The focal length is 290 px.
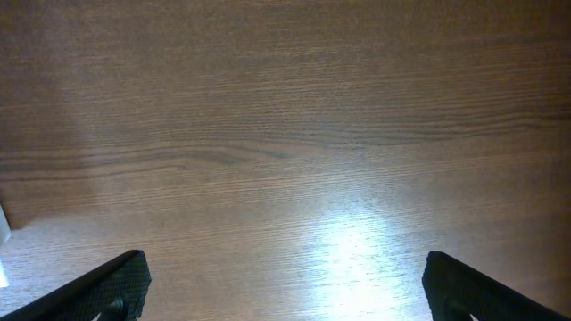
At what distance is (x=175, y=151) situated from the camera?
27.1cm

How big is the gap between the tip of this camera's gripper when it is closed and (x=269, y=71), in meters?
0.203

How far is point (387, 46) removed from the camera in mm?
267

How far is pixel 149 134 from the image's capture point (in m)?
0.265

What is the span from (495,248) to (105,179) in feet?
1.412

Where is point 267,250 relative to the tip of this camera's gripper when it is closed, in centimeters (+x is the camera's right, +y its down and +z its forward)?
(-1.6, 6.2, 21.2)

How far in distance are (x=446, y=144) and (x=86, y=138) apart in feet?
1.147

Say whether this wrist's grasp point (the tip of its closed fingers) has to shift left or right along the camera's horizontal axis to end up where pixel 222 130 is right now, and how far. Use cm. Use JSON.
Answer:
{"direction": "left", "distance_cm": 5.6}

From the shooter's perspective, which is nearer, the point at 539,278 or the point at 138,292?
the point at 138,292

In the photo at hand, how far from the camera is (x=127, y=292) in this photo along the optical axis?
83 mm

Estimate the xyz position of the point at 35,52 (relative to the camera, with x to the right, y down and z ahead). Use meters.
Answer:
(-0.207, -0.090, 0.239)

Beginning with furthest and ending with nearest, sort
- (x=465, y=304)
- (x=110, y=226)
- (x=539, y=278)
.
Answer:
1. (x=539, y=278)
2. (x=110, y=226)
3. (x=465, y=304)

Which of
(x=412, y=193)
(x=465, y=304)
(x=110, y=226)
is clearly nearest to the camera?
(x=465, y=304)

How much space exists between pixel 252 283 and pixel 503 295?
286 millimetres

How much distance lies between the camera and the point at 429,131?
0.958 feet

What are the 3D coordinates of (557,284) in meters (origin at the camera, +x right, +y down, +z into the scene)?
(0.343, 0.157, 0.360)

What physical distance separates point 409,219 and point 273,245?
151mm

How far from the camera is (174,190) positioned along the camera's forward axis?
281 mm

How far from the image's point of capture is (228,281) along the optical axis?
0.312m

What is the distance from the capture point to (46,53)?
24.0cm

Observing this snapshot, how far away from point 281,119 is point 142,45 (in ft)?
0.446

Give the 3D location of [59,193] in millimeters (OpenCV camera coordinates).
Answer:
(-211, 32, 270)

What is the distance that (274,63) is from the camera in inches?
10.25

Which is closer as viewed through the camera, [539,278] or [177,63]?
[177,63]

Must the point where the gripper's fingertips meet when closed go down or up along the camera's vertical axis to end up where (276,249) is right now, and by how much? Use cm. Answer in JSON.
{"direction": "down", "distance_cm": 6.1}

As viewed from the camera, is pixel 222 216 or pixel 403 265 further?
pixel 403 265

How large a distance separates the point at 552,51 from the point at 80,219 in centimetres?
49.2
